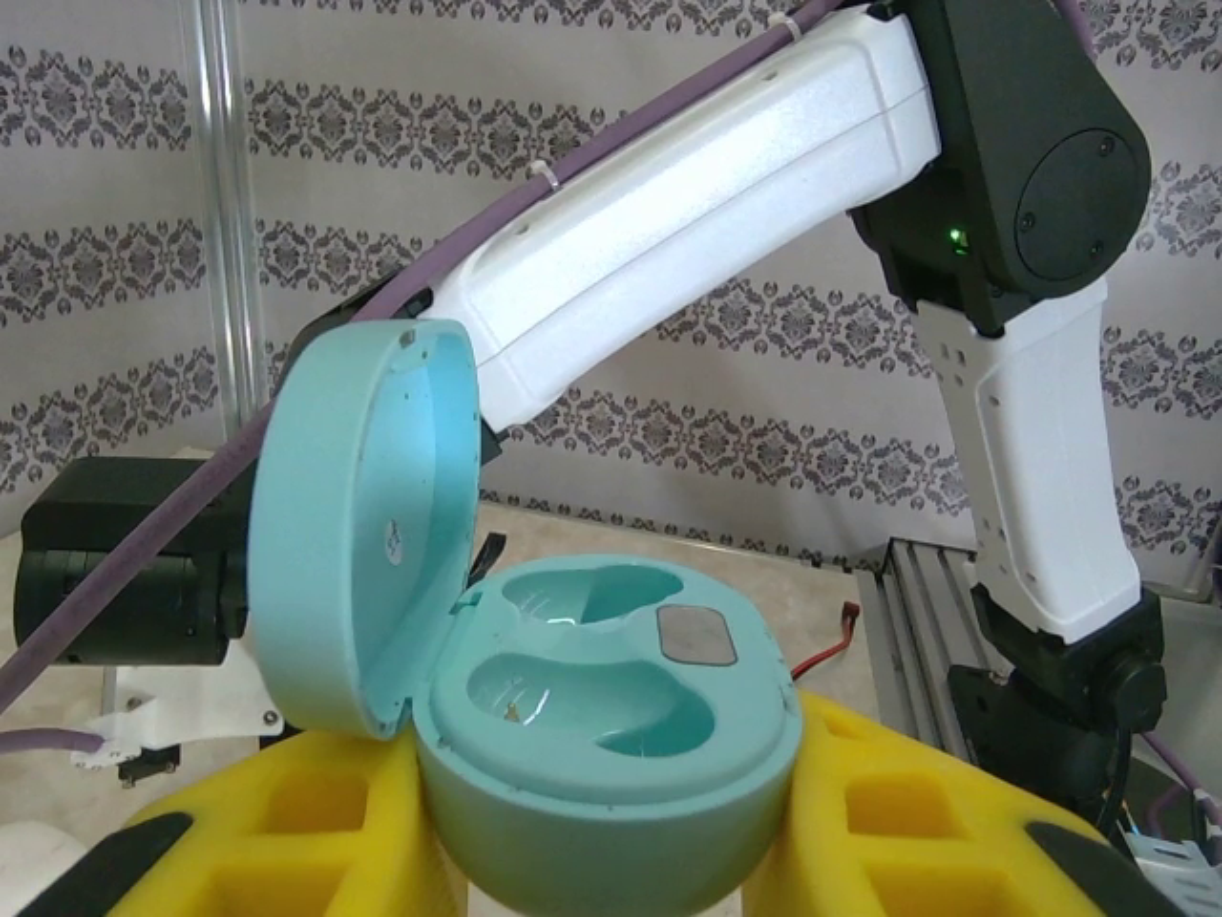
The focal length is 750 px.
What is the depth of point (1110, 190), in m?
0.26
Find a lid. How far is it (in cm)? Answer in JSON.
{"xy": [371, 558], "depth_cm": 7.8}
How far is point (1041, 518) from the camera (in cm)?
34.8
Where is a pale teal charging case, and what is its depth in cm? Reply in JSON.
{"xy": [600, 705], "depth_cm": 8.1}
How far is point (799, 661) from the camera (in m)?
0.56
